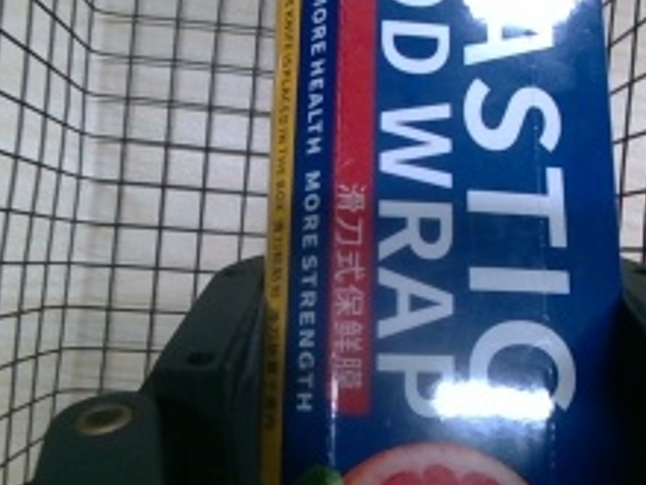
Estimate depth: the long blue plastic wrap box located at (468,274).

0.081 m

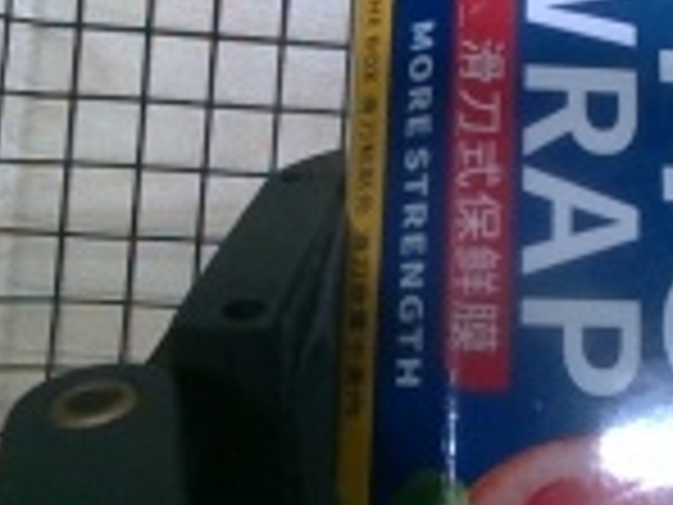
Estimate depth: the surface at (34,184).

0.198 m

